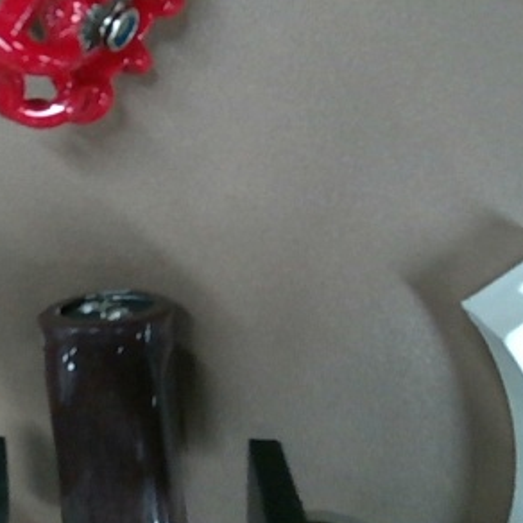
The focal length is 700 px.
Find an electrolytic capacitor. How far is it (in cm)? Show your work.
Position in the image: (111, 432)
Edge pixels: (55, 443), (180, 439)
Size in the image = √((180 − 55)² + (443 − 439)²) = 125 px
Actual size ≈ 2.8 cm
Distance from the camera = focal length × actual size / size in the image = 700 × 2.8 / 125 = 15.7 cm
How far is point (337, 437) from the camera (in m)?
0.175
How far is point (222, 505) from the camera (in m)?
0.179
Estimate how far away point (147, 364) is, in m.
0.146
